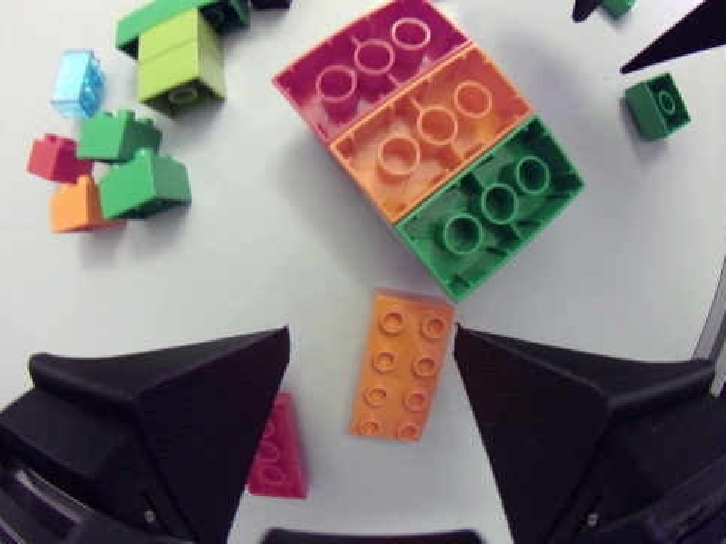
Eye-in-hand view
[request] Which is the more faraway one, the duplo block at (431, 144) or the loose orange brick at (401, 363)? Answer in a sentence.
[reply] The loose orange brick, it's more distant.
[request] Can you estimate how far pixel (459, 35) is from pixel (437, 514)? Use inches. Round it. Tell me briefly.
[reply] Just about 9 inches.
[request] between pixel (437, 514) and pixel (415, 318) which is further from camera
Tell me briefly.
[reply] Pixel (437, 514).
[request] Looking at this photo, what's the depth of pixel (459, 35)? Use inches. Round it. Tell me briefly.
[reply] 4 inches or so.
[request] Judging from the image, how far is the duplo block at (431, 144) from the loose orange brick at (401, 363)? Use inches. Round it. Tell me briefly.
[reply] Around 3 inches.
